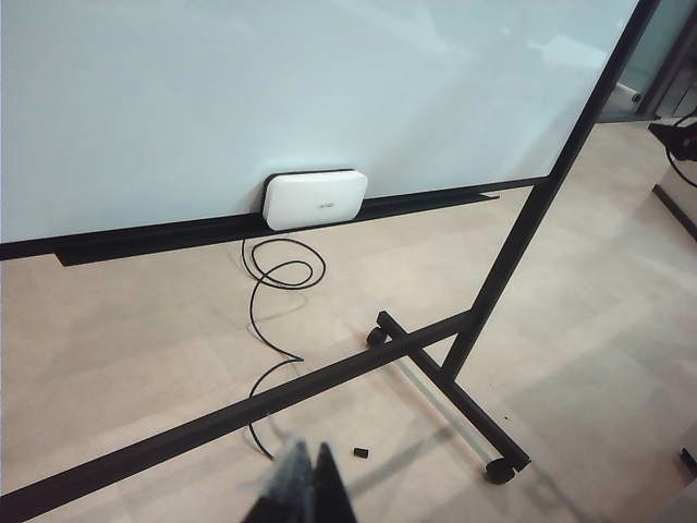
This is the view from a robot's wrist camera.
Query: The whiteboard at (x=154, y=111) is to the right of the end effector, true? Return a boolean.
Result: False
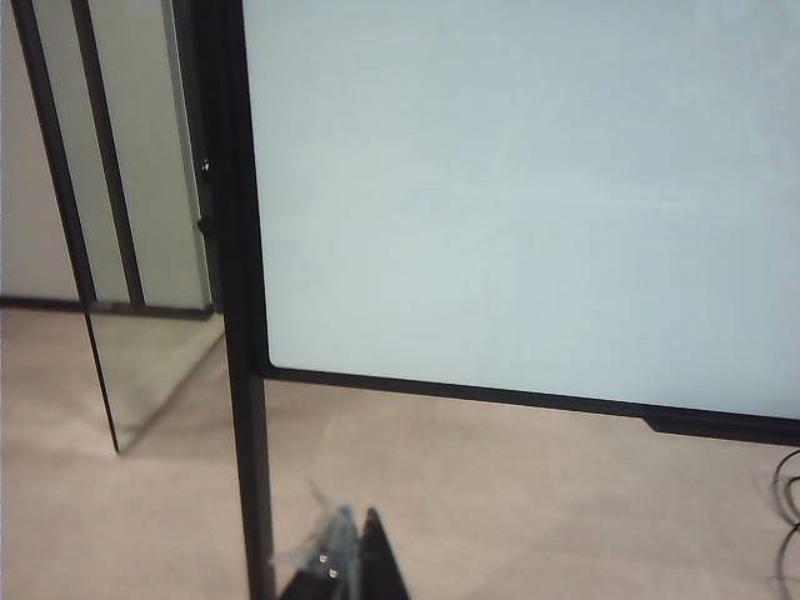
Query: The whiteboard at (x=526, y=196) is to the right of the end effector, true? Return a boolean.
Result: True
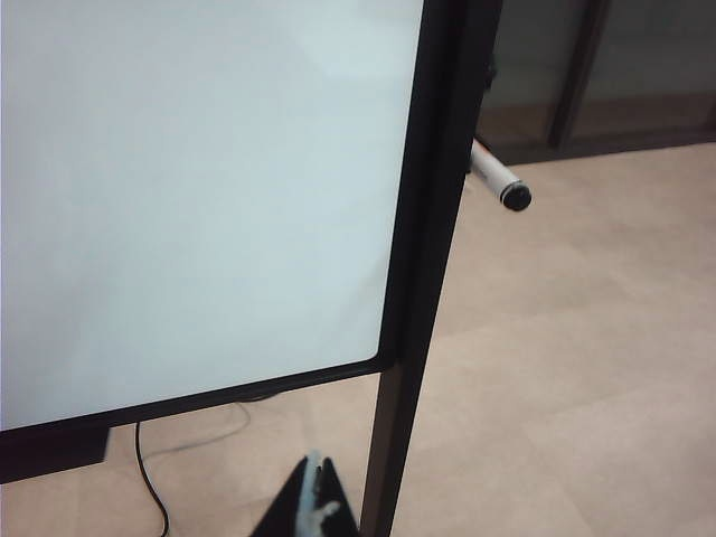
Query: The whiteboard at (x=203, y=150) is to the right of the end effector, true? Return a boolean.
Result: False
